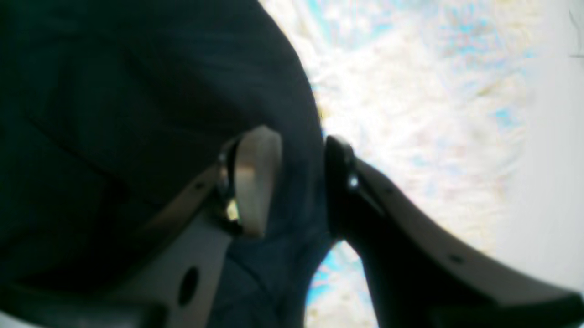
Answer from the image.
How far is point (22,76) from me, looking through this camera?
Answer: 191 millimeters
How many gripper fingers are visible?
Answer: Two
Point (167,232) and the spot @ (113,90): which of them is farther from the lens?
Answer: the spot @ (113,90)
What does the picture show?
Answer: A dark two-fingered gripper is held over crumpled dark fabric lying on a pale, mottled surface.
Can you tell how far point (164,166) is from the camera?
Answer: 209 millimeters
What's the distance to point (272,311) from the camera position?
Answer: 230 millimeters
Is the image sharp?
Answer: No, the image is blurry and lacks fine detail.
